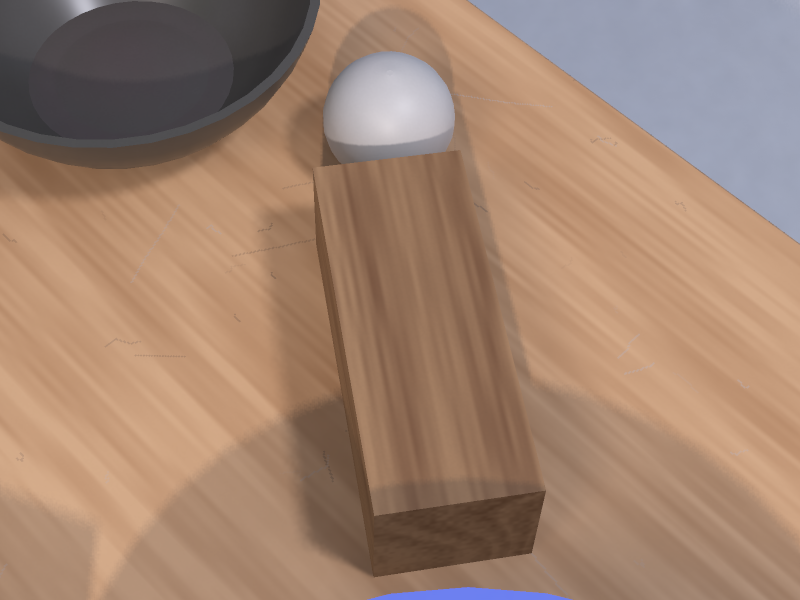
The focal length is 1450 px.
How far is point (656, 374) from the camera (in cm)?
41.4
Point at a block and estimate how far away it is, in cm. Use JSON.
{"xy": [424, 366], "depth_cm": 37.1}
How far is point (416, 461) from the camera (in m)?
0.355
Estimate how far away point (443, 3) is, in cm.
49.4
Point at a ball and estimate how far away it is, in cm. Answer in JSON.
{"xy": [387, 109], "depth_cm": 41.9}
